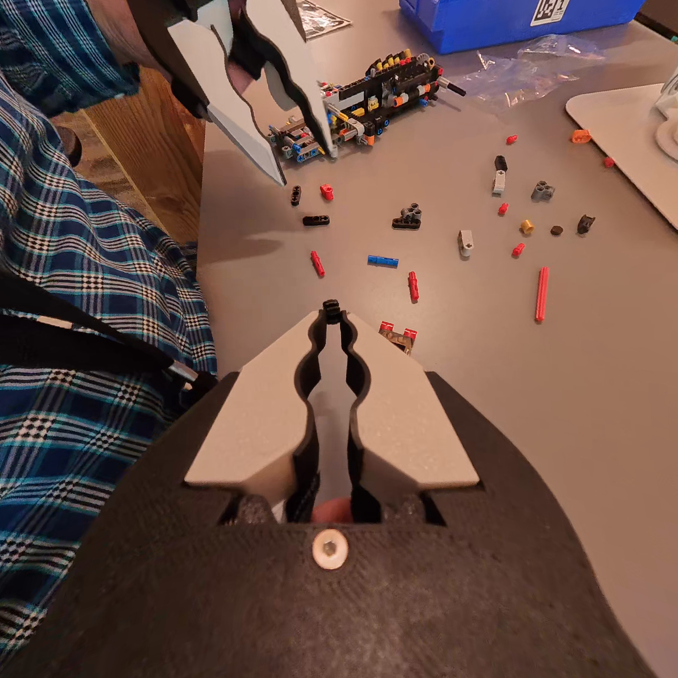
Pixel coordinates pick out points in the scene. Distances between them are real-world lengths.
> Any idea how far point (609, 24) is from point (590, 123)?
255 mm.
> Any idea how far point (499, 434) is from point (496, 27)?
544 mm.
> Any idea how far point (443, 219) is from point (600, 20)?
430 mm.
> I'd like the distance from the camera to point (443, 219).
258 mm.
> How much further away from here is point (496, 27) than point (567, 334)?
186 mm.
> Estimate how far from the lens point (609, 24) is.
410 mm.
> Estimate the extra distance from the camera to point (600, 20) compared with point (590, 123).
98 mm.
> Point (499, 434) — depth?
75 mm.
